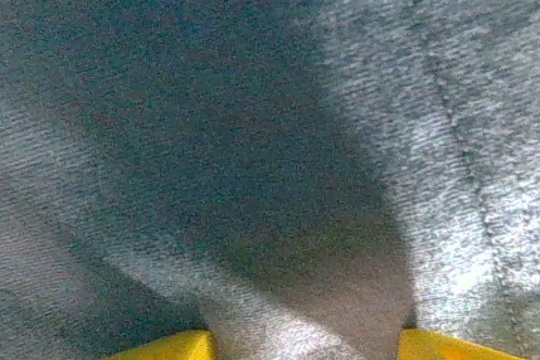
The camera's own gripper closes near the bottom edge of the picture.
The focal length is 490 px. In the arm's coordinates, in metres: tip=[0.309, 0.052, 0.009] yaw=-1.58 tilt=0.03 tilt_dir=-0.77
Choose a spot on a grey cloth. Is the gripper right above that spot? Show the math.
Grey cloth: at (283, 108)
Going straight down, the gripper lands at: (305, 354)
Error right in the image ~ -0.002 m
Error up in the image ~ 0.049 m
Image right, in the arm's axes = (cos(yaw), sin(yaw)) = (cos(-1.58), sin(-1.58)) = (-0.009, -1.000)
Image up, in the arm's axes = (-sin(yaw), cos(yaw)) = (1.000, -0.009)
Move = error right * image right + error up * image up = -0.002 * (-0.009, -1.000) + 0.049 * (1.000, -0.009) = (0.049, 0.002) m
Goal = tip + move = (0.309, 0.052) + (0.049, 0.002) = (0.358, 0.054) m
Length of the move = sqrt(0.049**2 + 0.002**2) = 0.049 m
Lined up (within 0.02 m)? 0.049 >= 0.02, so no
